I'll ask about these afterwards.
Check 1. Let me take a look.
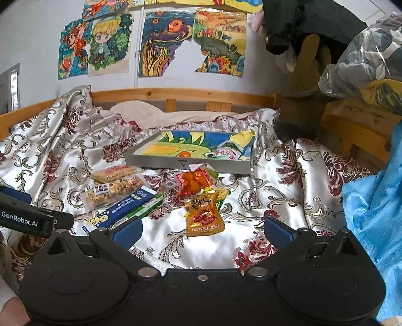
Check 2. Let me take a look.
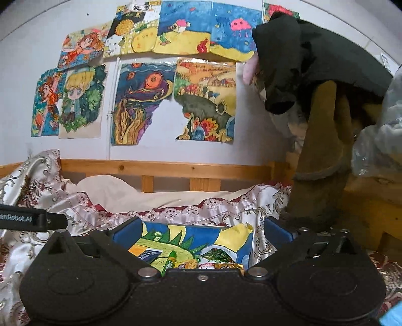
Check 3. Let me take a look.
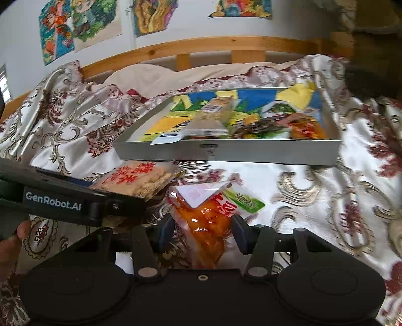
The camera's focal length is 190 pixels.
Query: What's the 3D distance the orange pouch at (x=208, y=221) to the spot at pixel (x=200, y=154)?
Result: Just about 13.6 centimetres.
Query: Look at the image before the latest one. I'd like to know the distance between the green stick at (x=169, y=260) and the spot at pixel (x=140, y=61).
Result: They're about 78.8 centimetres apart.
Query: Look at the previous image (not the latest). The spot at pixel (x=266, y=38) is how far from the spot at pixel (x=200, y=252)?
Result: The distance is about 58.4 centimetres.
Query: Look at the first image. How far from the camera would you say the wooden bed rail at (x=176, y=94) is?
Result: It's roughly 82.2 centimetres from the lens.
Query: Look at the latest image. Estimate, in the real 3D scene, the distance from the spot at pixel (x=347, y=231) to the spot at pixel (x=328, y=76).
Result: I get 39.0 centimetres.
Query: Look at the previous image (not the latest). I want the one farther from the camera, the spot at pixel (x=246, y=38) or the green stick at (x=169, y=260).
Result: The spot at pixel (x=246, y=38), it's more distant.
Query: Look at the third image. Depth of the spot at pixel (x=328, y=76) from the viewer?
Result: Maybe 33.8 centimetres.
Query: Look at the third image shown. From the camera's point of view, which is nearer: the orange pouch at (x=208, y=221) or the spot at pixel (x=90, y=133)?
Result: The orange pouch at (x=208, y=221) sits closer.
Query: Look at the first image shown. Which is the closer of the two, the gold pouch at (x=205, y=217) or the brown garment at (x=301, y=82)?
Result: That's the gold pouch.
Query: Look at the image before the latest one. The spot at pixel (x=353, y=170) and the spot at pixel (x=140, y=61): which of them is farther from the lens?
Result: The spot at pixel (x=140, y=61) is farther.
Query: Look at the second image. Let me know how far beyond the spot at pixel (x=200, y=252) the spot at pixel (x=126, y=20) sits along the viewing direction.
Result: About 22.4 centimetres further away.
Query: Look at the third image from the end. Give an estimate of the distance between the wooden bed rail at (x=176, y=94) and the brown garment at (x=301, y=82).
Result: Around 57.1 centimetres.
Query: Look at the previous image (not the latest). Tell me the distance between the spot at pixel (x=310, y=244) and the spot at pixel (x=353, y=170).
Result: That's roughly 24.3 centimetres.
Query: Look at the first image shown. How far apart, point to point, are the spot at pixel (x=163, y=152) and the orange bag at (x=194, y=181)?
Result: Straight line: 22.7 centimetres.
